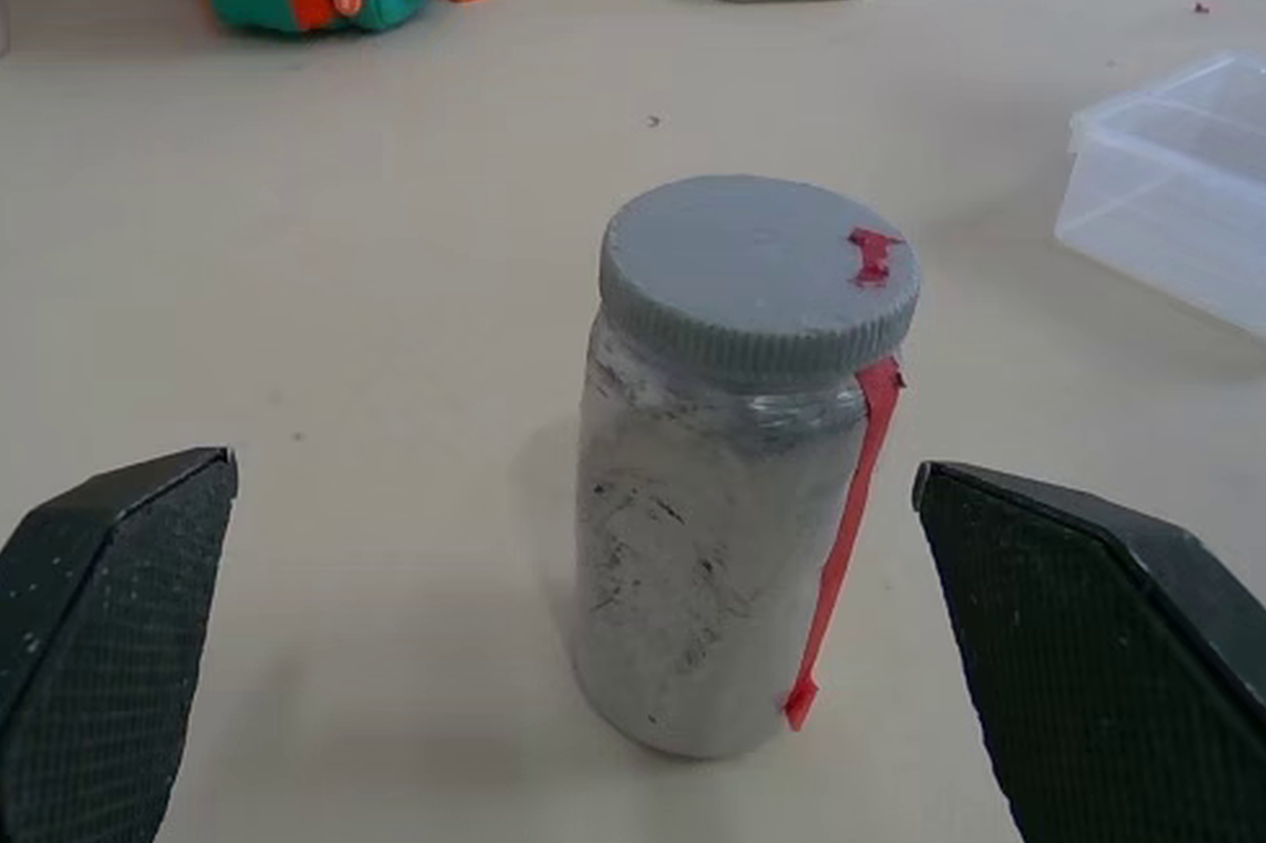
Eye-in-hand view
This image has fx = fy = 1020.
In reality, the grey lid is 4.7 centimeters wide.
